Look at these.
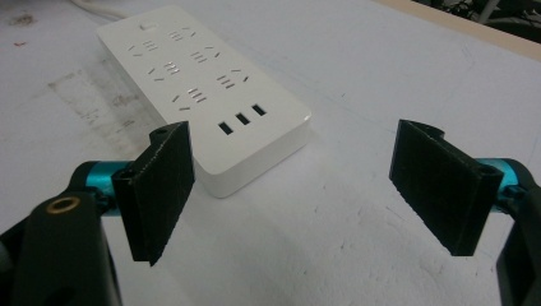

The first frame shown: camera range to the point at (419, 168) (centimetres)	9.5
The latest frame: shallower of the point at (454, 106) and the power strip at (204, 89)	power strip at (204, 89)
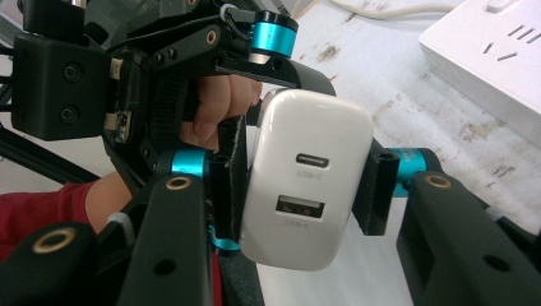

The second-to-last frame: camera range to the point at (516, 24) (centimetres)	81.0
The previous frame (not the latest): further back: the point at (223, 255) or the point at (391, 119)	point at (391, 119)
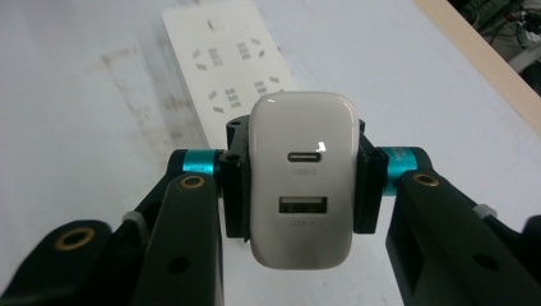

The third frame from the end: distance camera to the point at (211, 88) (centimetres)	20.9
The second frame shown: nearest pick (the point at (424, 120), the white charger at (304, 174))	white charger at (304, 174)
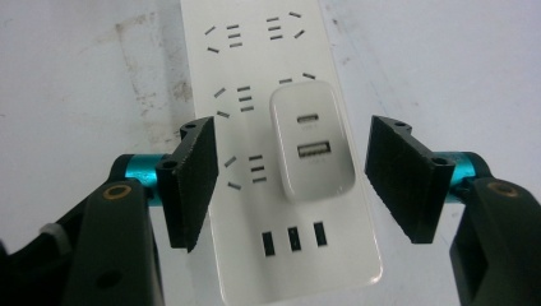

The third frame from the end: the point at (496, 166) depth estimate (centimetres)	14.4
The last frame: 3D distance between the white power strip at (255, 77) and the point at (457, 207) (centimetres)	15.0
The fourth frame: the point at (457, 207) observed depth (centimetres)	17.4
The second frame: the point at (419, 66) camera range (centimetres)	22.3
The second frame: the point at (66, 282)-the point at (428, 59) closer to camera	point at (66, 282)
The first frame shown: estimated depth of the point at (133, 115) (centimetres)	23.2
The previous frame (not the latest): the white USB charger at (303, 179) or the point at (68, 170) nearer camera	white USB charger at (303, 179)
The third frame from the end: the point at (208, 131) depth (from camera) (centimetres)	18.0
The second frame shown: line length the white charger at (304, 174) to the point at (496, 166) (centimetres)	12.0
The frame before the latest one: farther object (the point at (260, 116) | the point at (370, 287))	point at (370, 287)
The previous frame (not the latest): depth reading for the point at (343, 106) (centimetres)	9.1
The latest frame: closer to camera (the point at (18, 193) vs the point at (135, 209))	point at (135, 209)
